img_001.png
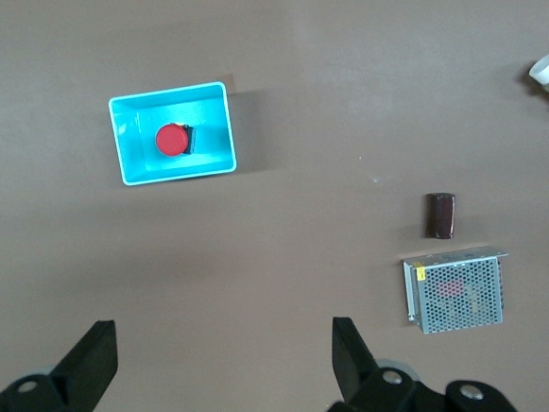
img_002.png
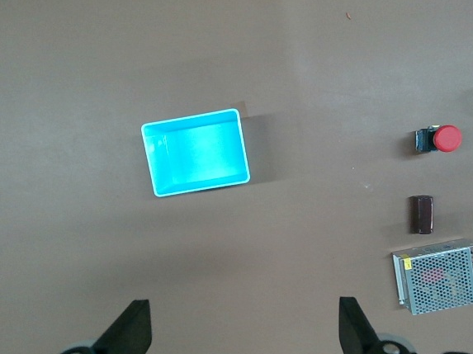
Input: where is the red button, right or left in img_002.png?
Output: right
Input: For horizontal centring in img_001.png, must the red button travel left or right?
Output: right
